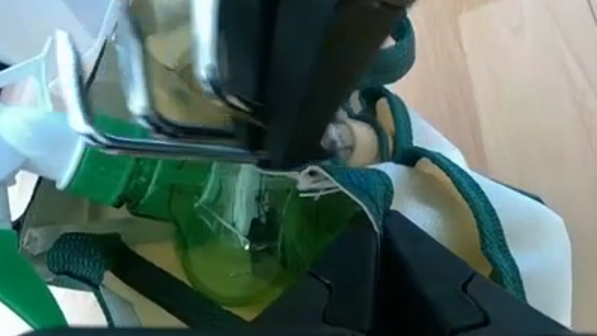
Q1. Of the two, pixel (306,97) and pixel (475,303), which one is farther back?
1: pixel (306,97)
2: pixel (475,303)
A1. 1

Q2. Where along the depth axis is pixel (531,321), counting from the camera?
1: 6.0 centimetres
2: 3.4 centimetres
A2. 1

Q3. Depth order question: does pixel (495,82) come after pixel (459,281) going away from the camera?
1: No
2: Yes
A3. 2

Q4. What's the distance to pixel (480,127) from the camera position?
1: 3.1 centimetres
2: 6.2 centimetres
3: 25.3 centimetres
4: 12.5 centimetres
A4. 3

Q5. For this image, determine the depth of pixel (573,38).
1: 24.4 centimetres
2: 7.0 centimetres
3: 3.7 centimetres
4: 13.1 centimetres
A5. 1

Q6. If I drew a straight line from pixel (475,303) to pixel (573,38), how long would it be?
1: 23.2 centimetres
2: 9.4 centimetres
3: 14.8 centimetres
A6. 1

Q7. What's the distance between pixel (459,281) and pixel (495,82)?
1: 14.2 centimetres
2: 21.5 centimetres
A7. 2

